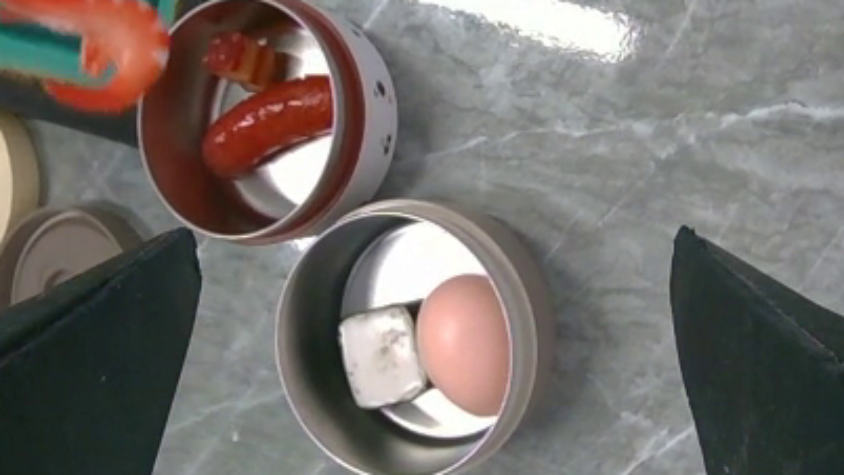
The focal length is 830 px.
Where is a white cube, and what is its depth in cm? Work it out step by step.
Position in the image: (383, 354)
Opposite edges: (371, 309), (392, 403)
Size in the image = √((392 - 371)² + (403 - 309)²) = 96 px
Actual size ≈ 4.2 cm
Depth = focal length × actual size / size in the image = 830 × 4.2 / 96 = 36.3 cm
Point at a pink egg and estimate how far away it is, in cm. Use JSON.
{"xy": [465, 345], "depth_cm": 33.1}
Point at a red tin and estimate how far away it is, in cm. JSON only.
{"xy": [376, 122], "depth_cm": 36.9}
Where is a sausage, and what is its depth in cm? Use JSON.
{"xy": [271, 122], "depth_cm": 38.5}
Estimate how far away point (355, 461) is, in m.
0.346
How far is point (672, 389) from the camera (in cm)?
34.4
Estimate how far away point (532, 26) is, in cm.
37.3
